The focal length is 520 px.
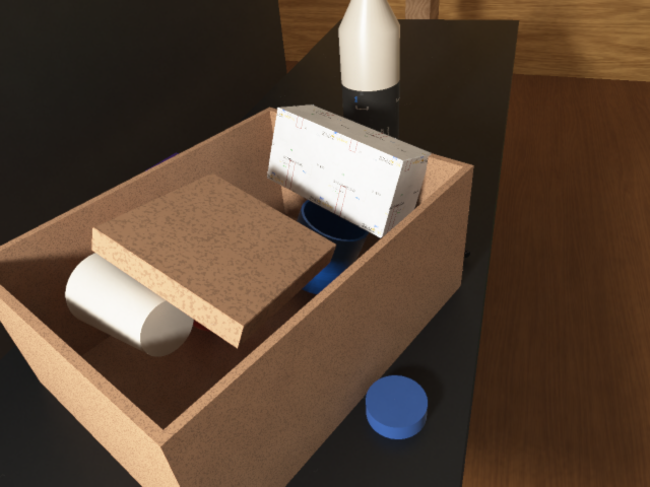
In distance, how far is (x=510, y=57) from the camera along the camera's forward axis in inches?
49.70

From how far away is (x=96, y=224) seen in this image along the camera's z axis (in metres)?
0.560

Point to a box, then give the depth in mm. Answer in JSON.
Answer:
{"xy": [346, 167], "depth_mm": 574}

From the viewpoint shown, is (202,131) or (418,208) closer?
(418,208)

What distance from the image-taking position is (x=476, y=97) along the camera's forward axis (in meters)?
1.091

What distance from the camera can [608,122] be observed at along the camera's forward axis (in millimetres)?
2294

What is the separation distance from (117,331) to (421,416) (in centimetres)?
28.2

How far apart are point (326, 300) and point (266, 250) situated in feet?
0.292

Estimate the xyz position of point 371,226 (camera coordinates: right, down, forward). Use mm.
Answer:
(51, -18, 573)

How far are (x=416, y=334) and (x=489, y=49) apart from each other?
98.8 cm

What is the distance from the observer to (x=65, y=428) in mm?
531

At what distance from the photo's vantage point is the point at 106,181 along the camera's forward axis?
3.427 ft

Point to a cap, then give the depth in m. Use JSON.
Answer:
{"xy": [396, 407], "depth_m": 0.499}

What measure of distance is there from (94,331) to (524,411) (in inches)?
38.81

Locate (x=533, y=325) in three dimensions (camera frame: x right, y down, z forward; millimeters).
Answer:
(562, 220, 1411)

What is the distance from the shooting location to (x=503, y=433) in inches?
46.01

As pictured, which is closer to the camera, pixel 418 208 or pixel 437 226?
pixel 418 208

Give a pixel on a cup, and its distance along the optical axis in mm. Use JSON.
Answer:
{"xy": [125, 307], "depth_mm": 421}

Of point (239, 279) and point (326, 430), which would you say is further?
point (326, 430)

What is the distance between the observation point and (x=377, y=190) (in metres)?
0.556
